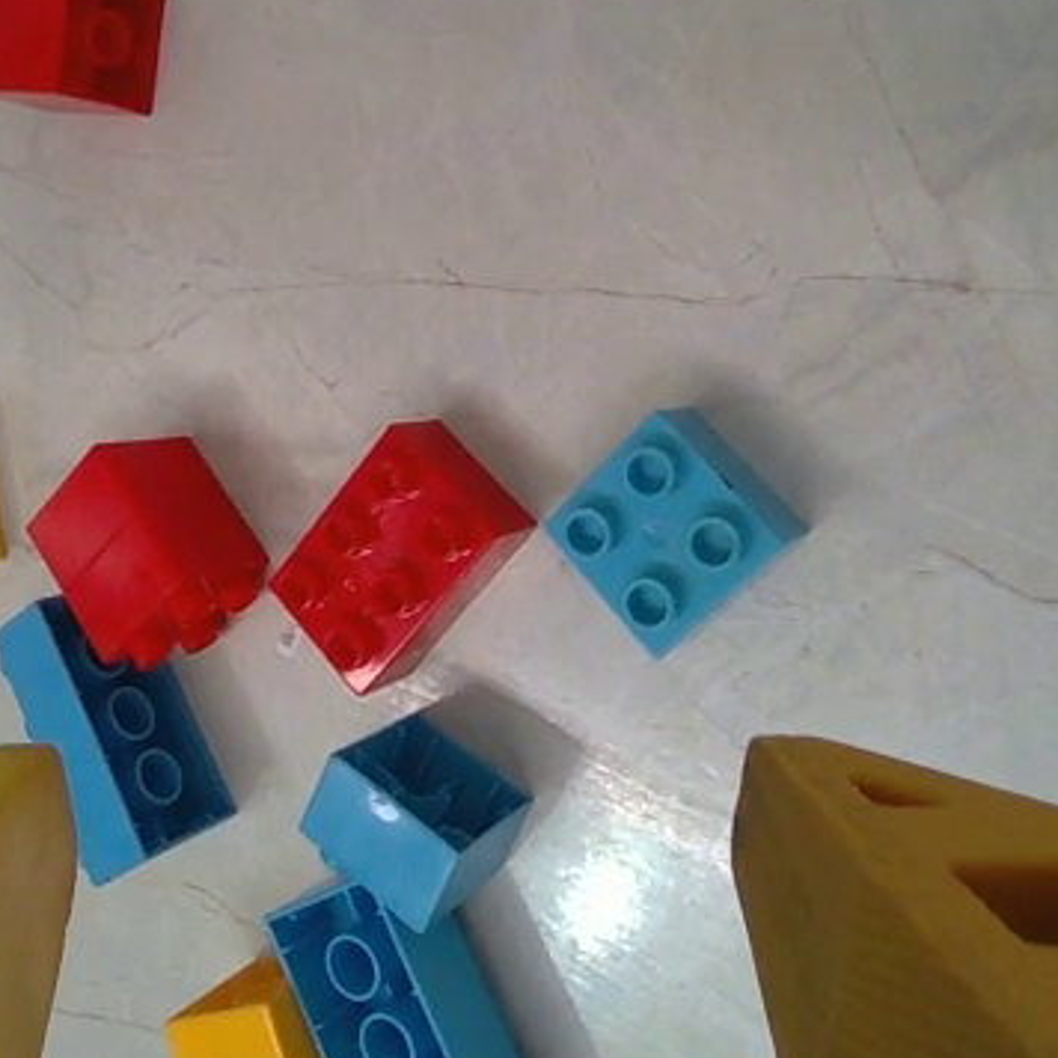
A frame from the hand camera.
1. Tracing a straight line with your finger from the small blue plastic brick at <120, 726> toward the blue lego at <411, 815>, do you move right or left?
right
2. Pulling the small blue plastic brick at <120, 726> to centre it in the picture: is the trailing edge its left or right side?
left
